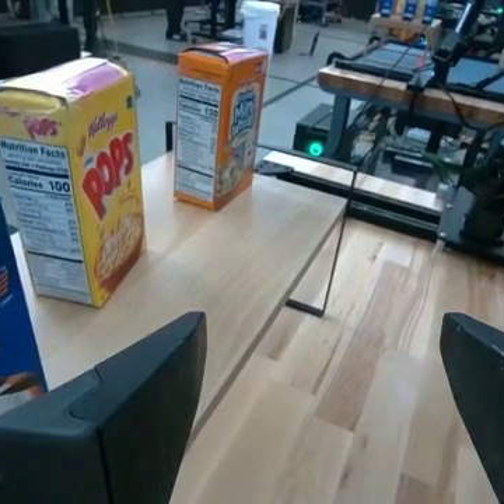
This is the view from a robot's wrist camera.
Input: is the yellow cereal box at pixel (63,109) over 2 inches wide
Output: Yes.
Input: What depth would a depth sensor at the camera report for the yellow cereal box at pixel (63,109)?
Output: 8.1 inches.
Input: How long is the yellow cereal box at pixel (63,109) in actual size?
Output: 5.0 inches.
